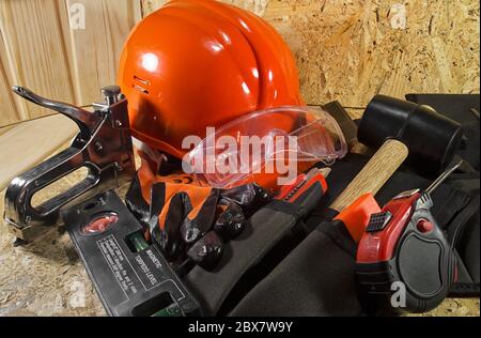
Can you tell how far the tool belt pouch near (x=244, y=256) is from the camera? I'd estimate 67.6cm.
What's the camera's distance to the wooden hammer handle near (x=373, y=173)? 79.4cm.
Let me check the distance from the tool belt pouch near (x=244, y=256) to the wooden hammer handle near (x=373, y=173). Looks like 21.9cm.
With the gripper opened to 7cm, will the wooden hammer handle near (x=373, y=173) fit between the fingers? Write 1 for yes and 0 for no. 1
